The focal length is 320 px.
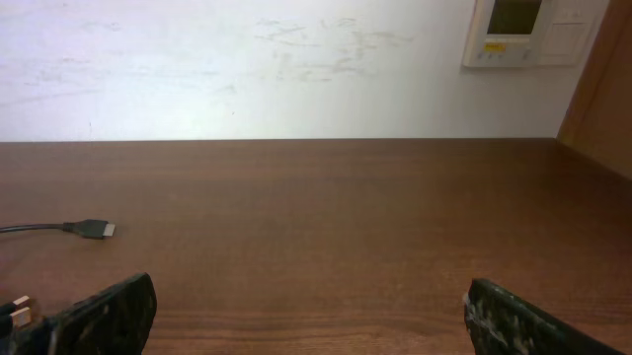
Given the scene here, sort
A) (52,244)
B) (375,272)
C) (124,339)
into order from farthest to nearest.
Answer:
(52,244)
(375,272)
(124,339)

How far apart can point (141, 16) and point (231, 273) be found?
0.44 metres

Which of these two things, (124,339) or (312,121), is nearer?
(124,339)

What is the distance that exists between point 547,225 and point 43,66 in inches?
31.61

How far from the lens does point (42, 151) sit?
565 mm

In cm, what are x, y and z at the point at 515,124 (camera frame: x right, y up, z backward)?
(41.2, 10.5, -64.7)

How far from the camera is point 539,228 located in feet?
1.30

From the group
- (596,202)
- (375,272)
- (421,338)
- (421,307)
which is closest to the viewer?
(421,338)

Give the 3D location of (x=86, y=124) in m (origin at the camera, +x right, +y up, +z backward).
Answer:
(-0.421, 0.096, -0.590)

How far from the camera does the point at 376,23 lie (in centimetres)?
53.7

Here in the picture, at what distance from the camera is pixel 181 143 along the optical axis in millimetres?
601

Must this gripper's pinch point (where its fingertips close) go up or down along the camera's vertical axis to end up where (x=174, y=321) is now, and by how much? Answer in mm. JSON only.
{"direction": "down", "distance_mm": 91}

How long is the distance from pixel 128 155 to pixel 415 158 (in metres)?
0.50

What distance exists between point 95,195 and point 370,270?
0.39 metres

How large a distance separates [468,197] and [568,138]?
352mm

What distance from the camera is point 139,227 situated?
0.39 metres

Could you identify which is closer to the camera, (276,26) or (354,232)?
(354,232)

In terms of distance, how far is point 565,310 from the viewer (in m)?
0.29

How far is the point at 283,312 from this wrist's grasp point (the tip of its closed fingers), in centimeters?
21.2

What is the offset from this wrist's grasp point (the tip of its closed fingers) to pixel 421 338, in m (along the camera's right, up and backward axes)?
(0.090, -0.101, -0.171)

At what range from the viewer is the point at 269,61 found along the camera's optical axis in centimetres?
55.7

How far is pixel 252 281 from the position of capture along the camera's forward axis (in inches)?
12.48

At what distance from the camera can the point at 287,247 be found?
1.184ft

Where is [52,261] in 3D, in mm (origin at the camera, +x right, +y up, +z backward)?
(-274, -90, -334)

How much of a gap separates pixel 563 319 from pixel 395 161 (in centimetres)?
32.2

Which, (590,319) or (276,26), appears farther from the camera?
(276,26)

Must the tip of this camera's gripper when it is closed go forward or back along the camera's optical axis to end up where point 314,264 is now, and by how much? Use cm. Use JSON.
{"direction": "forward", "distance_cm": 24.2}
